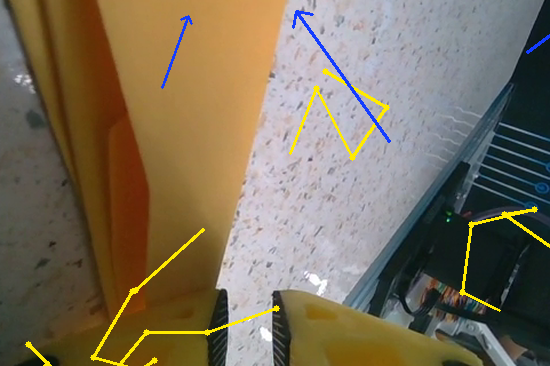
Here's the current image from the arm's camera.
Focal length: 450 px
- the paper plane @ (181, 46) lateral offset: 0.01m to the left
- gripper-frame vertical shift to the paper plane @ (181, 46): 0.06m up
